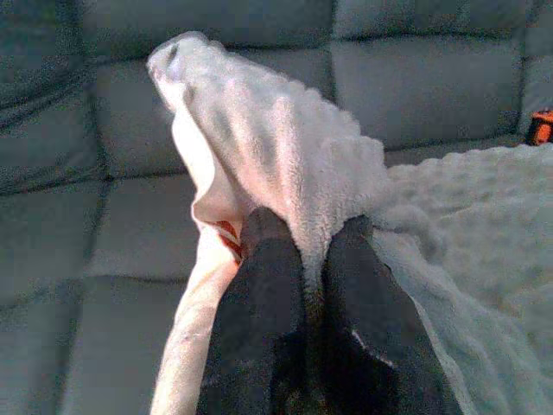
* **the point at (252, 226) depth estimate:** 8.3 cm
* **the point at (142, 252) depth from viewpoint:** 59.1 cm
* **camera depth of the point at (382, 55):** 86.5 cm
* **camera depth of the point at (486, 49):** 92.5 cm
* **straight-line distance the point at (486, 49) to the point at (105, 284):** 105.4 cm
